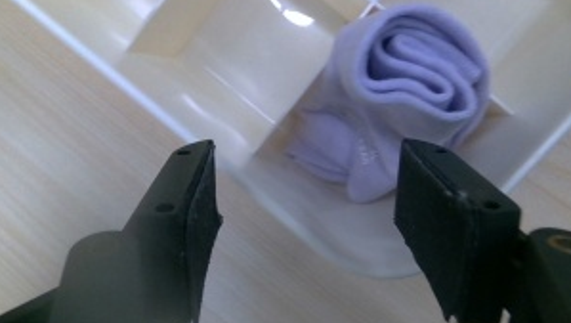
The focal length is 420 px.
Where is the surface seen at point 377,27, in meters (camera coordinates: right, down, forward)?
(0.025, -0.037, 0.115)

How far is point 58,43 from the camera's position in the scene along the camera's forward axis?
0.630 feet

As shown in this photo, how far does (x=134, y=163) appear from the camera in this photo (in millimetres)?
197

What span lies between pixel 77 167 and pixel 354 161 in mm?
135

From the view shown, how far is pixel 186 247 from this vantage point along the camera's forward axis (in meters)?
0.072

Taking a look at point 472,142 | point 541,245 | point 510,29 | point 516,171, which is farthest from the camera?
point 510,29

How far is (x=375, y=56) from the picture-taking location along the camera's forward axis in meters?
0.119

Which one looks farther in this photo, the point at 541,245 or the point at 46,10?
the point at 46,10

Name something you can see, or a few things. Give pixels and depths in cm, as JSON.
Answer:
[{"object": "rolled lilac sock", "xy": [400, 98], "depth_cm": 11.9}, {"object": "compartment tray", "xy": [104, 62], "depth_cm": 11.3}]

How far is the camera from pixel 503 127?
0.136 meters

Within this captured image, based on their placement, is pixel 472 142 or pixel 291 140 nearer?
pixel 472 142

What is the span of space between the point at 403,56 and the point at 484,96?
0.093 ft

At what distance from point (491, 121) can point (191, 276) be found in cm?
11.9

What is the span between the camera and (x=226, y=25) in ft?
0.600

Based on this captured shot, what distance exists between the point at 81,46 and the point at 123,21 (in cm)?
6.9

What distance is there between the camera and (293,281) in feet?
0.655

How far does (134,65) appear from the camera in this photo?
0.431 feet

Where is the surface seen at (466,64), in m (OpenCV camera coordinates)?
(0.053, -0.029, 0.122)
